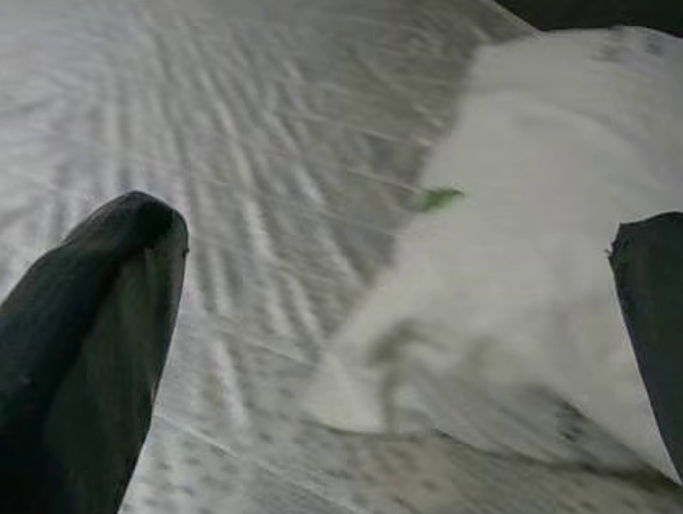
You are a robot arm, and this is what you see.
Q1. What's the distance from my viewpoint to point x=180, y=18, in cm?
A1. 115.3 centimeters

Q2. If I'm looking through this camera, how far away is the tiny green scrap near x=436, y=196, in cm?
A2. 55.1 centimeters

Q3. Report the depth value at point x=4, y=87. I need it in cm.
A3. 94.9 centimeters

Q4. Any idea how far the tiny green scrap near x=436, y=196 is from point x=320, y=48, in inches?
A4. 23.5 inches

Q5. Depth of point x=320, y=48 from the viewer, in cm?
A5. 106.2 centimeters

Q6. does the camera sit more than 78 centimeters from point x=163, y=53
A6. Yes

